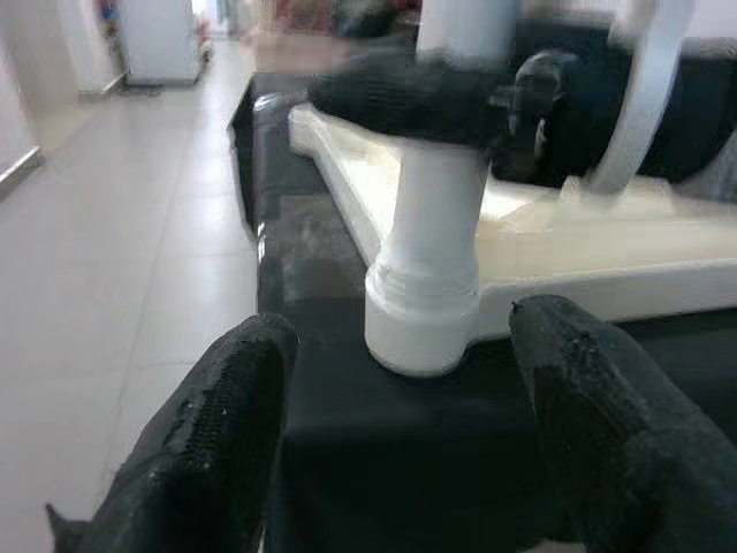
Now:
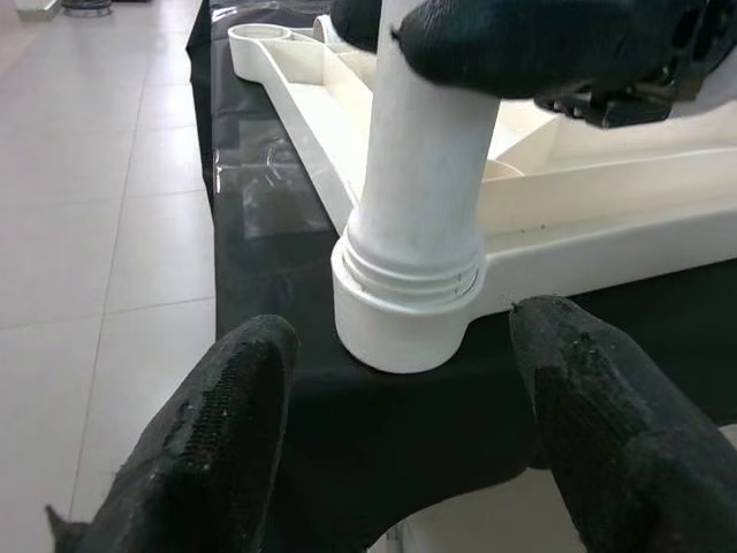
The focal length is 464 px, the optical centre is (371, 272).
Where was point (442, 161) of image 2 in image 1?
moved
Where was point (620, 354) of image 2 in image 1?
on the gripper
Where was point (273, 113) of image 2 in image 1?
[311, 189]
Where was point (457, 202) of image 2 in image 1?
moved
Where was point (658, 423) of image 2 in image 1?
on the gripper
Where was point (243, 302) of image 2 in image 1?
hidden
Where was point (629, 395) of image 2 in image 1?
on the gripper
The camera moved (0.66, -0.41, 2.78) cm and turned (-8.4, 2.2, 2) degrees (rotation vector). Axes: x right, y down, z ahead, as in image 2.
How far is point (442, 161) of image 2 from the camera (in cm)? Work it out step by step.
In image 1: it moved, so can't triangulate
Depth ~ 14.0 cm
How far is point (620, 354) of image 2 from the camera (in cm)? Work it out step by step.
In image 1: it moves with the camera, so can't triangulate
Depth ~ 6.8 cm
